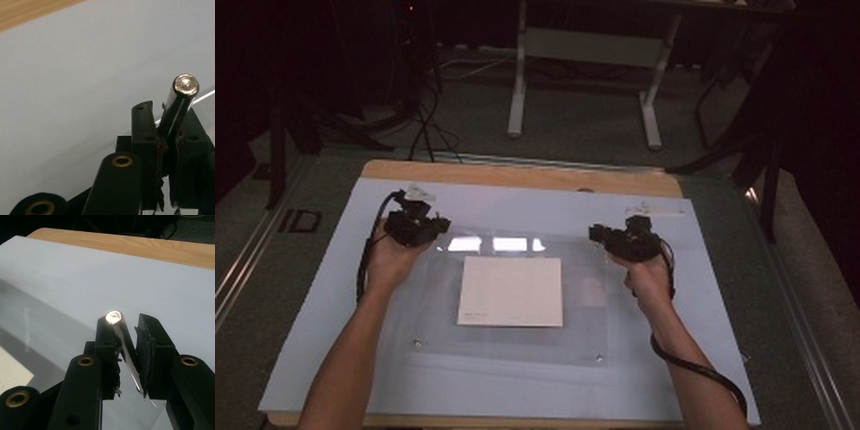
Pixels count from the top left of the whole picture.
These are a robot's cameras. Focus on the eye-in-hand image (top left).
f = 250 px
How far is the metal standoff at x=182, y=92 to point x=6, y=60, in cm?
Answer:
Approximately 18.2 cm.
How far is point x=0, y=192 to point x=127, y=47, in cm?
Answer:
Approximately 14.7 cm.
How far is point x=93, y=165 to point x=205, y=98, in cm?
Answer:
Approximately 10.0 cm.
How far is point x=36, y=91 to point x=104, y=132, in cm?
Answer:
Approximately 6.5 cm.
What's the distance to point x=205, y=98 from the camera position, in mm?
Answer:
Depth: 186 mm.
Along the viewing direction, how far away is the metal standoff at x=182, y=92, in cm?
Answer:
Approximately 7.1 cm.
